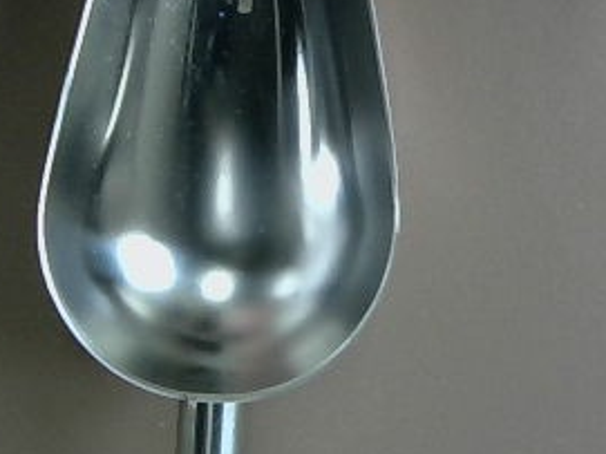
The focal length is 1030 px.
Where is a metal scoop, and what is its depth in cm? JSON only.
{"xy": [218, 224], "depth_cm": 30.0}
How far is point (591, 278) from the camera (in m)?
0.322
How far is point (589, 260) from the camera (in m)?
0.322
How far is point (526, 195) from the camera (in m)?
0.319
